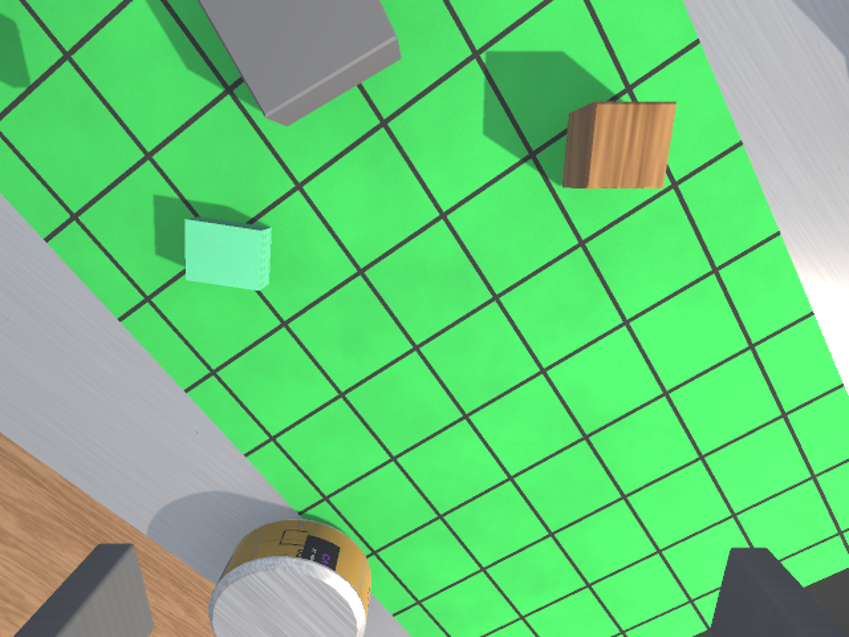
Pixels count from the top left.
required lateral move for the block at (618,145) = right
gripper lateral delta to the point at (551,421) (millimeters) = right 66
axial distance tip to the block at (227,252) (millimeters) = 133
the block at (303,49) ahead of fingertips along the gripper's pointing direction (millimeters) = 117
